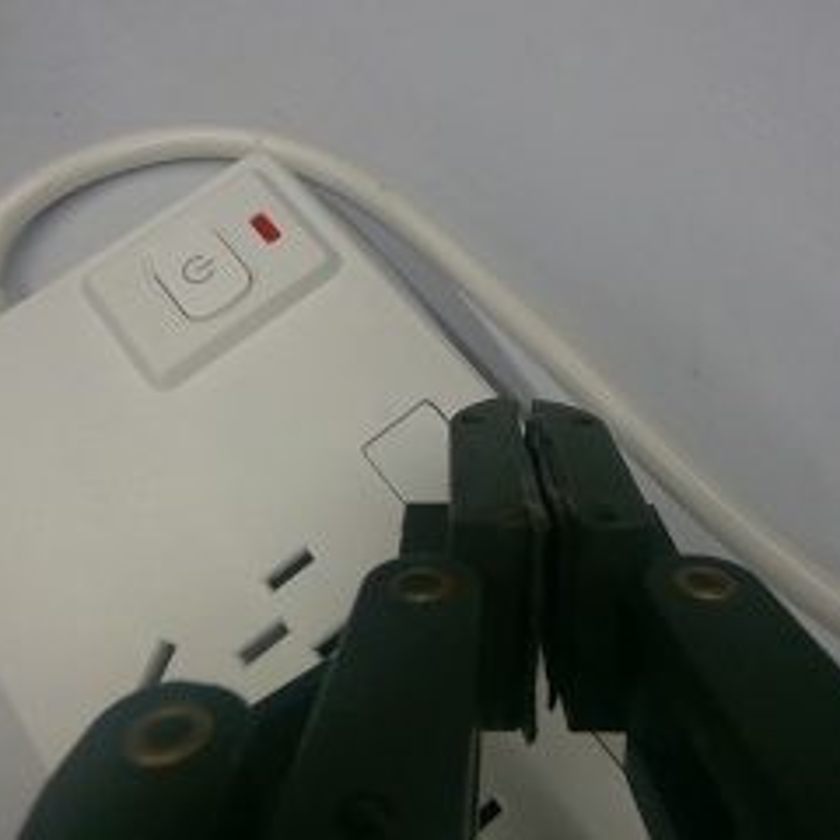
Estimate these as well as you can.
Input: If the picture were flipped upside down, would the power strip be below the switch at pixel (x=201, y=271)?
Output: no
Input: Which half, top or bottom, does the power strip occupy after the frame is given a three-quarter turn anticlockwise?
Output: top
